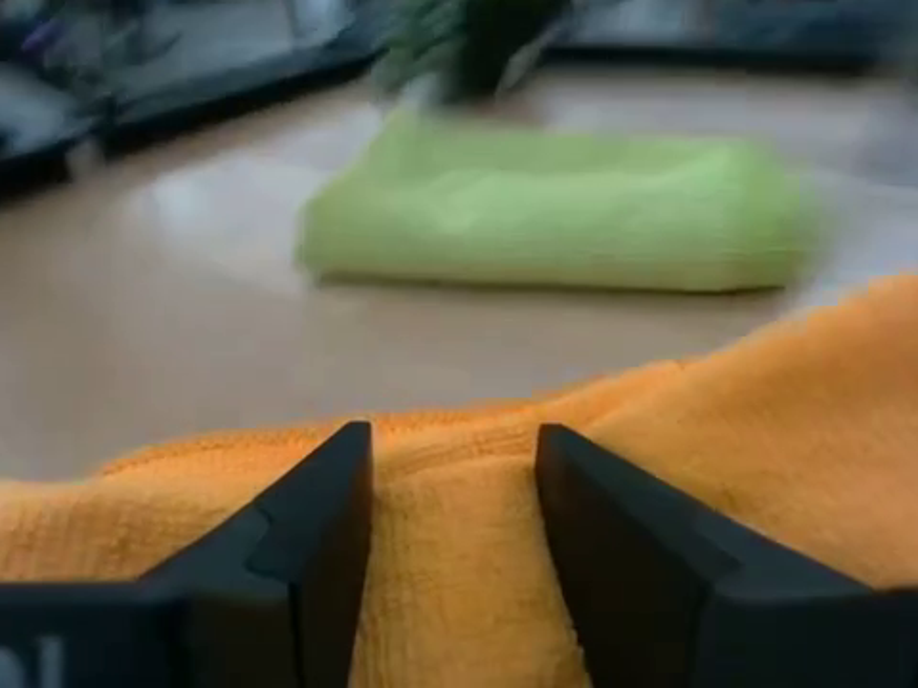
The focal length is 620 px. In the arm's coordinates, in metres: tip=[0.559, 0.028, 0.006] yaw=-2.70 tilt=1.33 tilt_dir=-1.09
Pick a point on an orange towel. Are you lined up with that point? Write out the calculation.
Orange towel: at (832, 430)
Where the gripper would land if it went straight down: (474, 481)
Offset right in the picture ≈ 0.064 m
Offset up in the picture ≈ 0.002 m
Picture right, in the arm's axes = (cos(yaw), sin(yaw)) = (cos(-2.70), sin(-2.70)) = (-0.904, -0.427)
Picture up, in the arm's axes = (-sin(yaw), cos(yaw)) = (0.427, -0.904)
Move = offset right · picture right + offset up · picture up = 0.064 · (-0.904, -0.427) + 0.002 · (0.427, -0.904) = (-0.057, -0.029) m
Target = tip + move = (0.559, 0.028) + (-0.057, -0.029) = (0.502, -0.001) m
Length of the move = √((-0.057)² + (-0.029)²) = 0.064 m
Lined up (within 0.02 m)? 0.064 ≥ 0.02, so no
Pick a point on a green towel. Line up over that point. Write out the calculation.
Green towel: at (479, 203)
Where the gripper would land if it went straight down: (474, 481)
Offset right in the picture ≈ 0.011 m
Offset up in the picture ≈ 0.113 m
Picture right, in the arm's axes = (cos(yaw), sin(yaw)) = (cos(-2.70), sin(-2.70)) = (-0.904, -0.427)
Picture up, in the arm's axes = (-sin(yaw), cos(yaw)) = (0.427, -0.904)
Move = offset right · picture right + offset up · picture up = 0.011 · (-0.904, -0.427) + 0.113 · (0.427, -0.904) = (0.038, -0.107) m
Target = tip + move = (0.559, 0.028) + (0.038, -0.107) = (0.597, -0.079) m
Length of the move = √(0.038² + (-0.107)²) = 0.114 m
Lined up already (within 0.02 m)? 0.114 ≥ 0.02, so no
